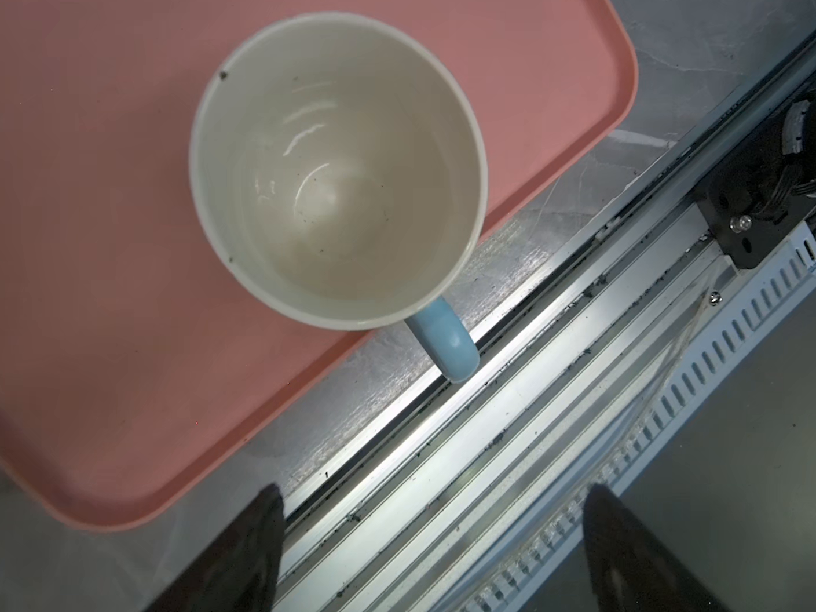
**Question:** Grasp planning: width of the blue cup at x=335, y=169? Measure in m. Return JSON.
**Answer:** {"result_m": 0.081}

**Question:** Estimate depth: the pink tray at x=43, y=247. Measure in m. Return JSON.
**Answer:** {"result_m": 0.180}

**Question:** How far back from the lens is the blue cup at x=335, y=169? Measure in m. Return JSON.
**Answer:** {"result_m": 0.197}

